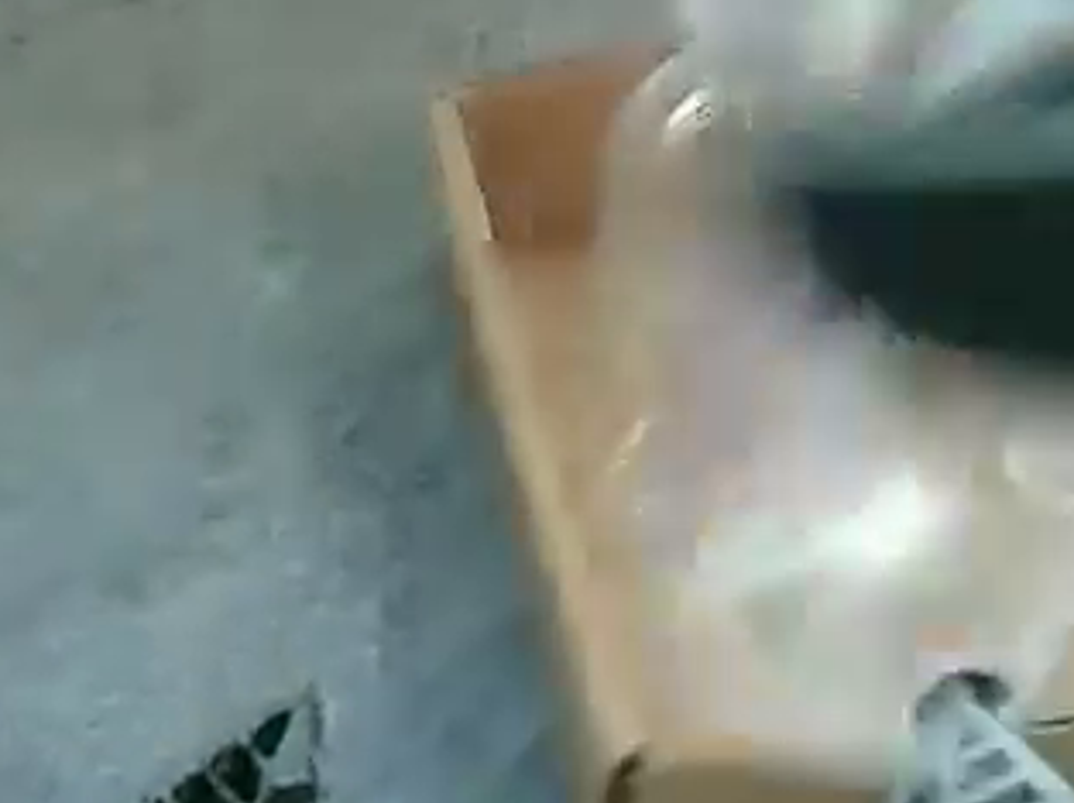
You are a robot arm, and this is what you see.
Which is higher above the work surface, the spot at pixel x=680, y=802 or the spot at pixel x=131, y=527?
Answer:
The spot at pixel x=680, y=802.
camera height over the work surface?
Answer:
Approx. 23.4 centimetres.
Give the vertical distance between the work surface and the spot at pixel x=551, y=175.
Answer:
Approx. 1.7 centimetres.
